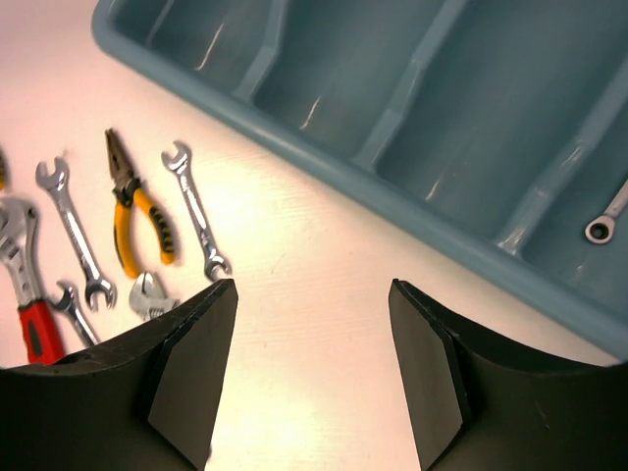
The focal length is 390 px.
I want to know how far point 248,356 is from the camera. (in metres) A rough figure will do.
0.36 metres.
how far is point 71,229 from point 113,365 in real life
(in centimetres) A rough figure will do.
41 centimetres.
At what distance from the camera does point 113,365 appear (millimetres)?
68 millimetres.
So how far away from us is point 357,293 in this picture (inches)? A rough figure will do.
13 inches.
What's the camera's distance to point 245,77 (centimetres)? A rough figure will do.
32 centimetres.
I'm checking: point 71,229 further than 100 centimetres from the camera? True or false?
False.
